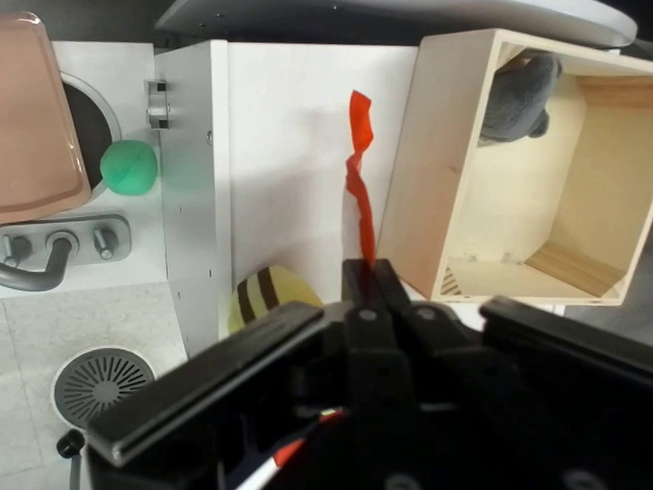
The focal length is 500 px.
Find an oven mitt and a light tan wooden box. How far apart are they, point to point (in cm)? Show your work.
Oven mitt: pixel (523, 84), depth ≈ 23.8 cm
Light tan wooden box: pixel (517, 220), depth ≈ 32.9 cm
Gap across the image ≈ 7.2 cm
Depth gap = 32.9 − 23.8 = 9.1 cm
Total distance = √(gap across the image² + depth gap²) = √(7.2² + 9.1²) = 11.6 cm
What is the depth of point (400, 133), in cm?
28.8
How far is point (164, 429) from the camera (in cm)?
8.4
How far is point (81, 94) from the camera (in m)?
0.575
